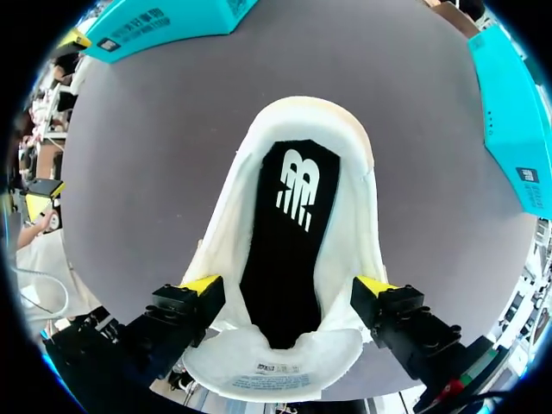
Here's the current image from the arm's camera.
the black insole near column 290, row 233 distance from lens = 14.3 cm
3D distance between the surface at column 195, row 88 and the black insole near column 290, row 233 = 19.9 cm
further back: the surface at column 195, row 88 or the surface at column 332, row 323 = The surface at column 195, row 88
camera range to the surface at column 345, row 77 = 14.9 cm
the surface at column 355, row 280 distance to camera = 9.5 cm
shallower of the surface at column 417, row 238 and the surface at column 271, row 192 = The surface at column 271, row 192
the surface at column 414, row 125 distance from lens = 15.4 cm
